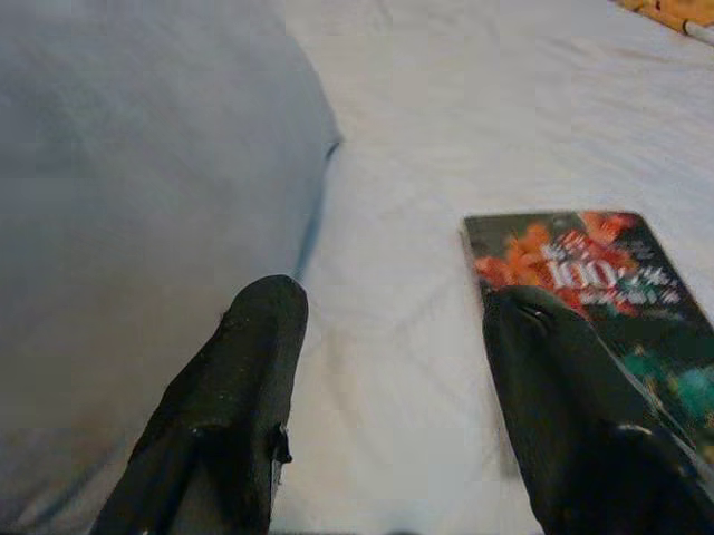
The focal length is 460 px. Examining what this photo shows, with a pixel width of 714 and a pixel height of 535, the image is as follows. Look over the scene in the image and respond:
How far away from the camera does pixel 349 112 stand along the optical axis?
0.55 metres

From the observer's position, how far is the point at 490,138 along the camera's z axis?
1.670 feet

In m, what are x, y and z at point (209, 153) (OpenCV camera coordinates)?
(-0.071, -0.055, 0.212)

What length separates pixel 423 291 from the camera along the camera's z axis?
0.34 m

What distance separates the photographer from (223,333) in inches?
3.12

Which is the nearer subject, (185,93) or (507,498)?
(185,93)

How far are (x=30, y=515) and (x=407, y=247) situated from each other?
0.28m

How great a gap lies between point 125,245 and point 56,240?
22 millimetres

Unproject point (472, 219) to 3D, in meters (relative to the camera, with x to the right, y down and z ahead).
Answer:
(0.092, -0.043, 0.381)

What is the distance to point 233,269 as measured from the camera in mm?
213

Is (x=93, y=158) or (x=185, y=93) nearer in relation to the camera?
(x=93, y=158)

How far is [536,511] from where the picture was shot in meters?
0.08

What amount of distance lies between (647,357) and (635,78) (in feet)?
1.68

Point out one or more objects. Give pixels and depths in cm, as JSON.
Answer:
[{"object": "book", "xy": [590, 279], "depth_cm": 33.1}]

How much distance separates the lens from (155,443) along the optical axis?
6.2 centimetres

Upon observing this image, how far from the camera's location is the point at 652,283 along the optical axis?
326 millimetres

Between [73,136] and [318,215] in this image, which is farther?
[318,215]

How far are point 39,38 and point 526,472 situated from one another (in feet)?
0.69
